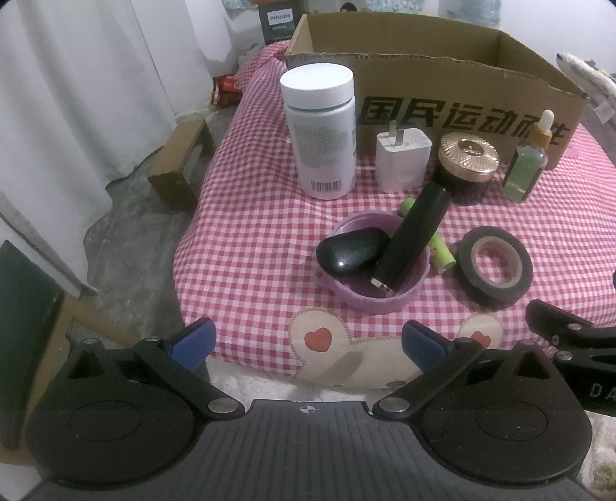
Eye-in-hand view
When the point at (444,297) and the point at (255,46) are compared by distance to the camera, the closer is the point at (444,297).
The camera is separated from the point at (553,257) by 18.7 centimetres.
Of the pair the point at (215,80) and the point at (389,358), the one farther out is the point at (215,80).
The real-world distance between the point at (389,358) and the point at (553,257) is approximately 17.8 centimetres.
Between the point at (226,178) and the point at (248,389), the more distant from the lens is the point at (226,178).
